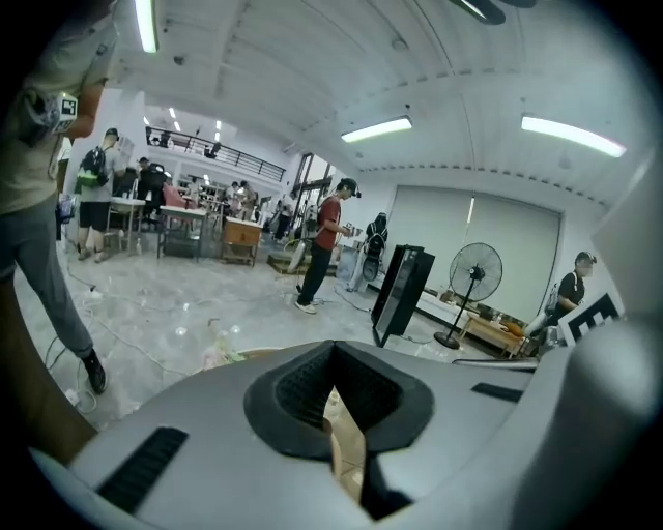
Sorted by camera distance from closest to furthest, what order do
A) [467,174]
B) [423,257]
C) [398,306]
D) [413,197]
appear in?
[398,306], [423,257], [467,174], [413,197]

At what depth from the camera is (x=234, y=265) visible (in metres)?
2.453

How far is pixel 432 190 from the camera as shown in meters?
2.851

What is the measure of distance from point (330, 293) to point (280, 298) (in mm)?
926

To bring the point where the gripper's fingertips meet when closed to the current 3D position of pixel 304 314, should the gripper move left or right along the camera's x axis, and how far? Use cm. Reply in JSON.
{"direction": "left", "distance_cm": 32.9}

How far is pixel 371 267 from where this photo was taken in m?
2.809

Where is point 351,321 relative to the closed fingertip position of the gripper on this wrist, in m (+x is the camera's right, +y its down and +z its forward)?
(0.223, 0.633, 1.717)

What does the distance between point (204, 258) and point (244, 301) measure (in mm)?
1572

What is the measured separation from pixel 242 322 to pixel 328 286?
5.975 ft

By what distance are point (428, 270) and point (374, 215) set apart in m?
2.484

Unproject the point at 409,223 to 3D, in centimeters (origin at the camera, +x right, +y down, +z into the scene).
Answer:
(172.4, -93.8, 324.2)

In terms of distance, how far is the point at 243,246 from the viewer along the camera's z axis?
2764 mm

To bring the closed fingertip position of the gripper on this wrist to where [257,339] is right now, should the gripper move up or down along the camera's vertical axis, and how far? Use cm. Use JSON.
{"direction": "down", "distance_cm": 53.4}

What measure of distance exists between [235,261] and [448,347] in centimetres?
368.2

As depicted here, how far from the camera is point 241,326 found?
117.0 centimetres

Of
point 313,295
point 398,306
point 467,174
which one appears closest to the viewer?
point 398,306

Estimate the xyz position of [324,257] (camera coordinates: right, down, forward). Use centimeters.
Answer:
(-8.4, -8.2, 166.1)

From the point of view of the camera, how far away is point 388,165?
10.259 feet

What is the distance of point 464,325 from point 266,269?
143.67 inches

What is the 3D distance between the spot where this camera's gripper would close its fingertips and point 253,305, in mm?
1706

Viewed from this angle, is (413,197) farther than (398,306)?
Yes

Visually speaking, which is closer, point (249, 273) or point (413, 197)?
point (249, 273)

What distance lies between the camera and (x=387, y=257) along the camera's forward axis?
3.638 m

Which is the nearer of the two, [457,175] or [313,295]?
[313,295]

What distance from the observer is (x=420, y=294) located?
64.28 inches

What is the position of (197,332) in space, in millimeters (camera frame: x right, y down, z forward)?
(-1009, 509, 900)

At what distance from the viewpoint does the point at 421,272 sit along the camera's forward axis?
61.99 inches
